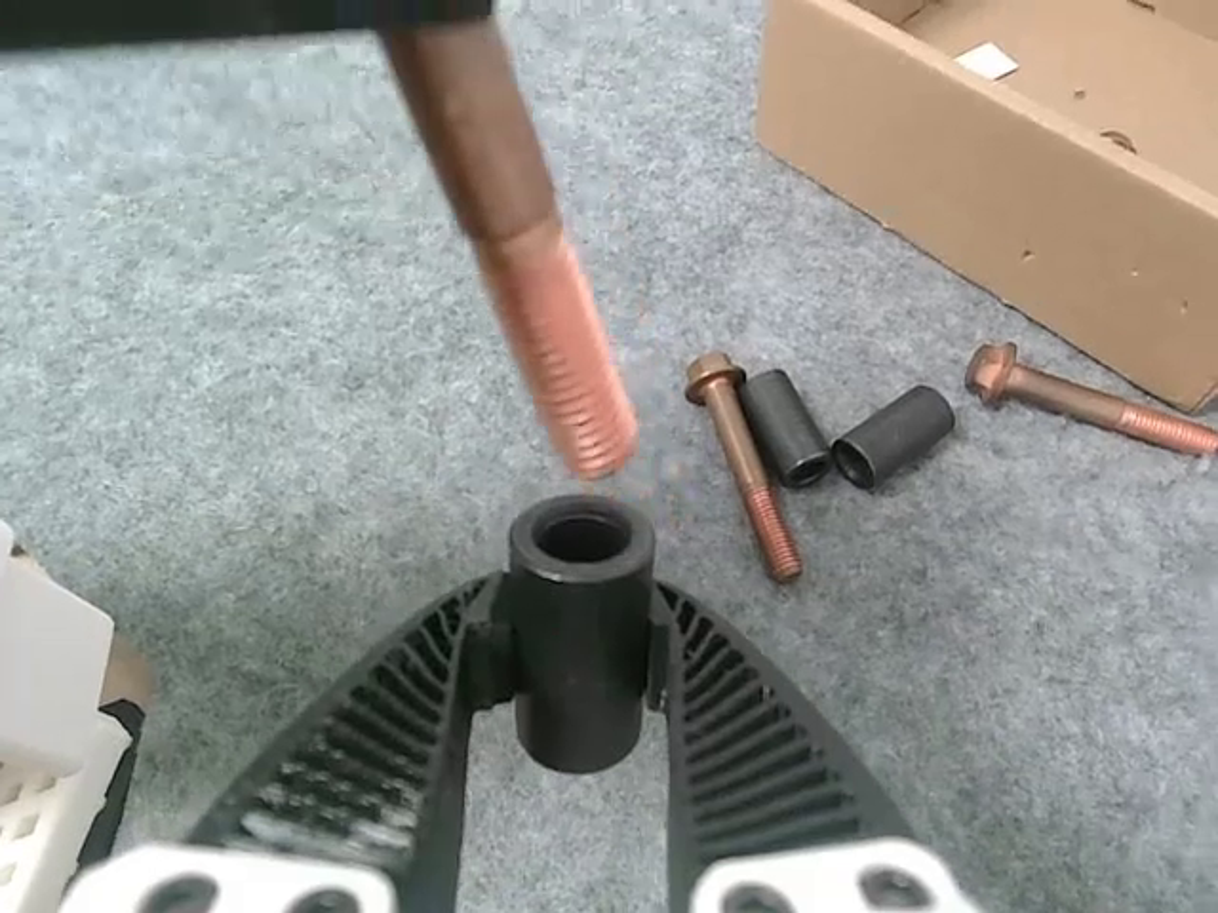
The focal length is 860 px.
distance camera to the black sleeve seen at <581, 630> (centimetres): 11.3
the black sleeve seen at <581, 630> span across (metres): 0.019
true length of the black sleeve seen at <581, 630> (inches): 1.6
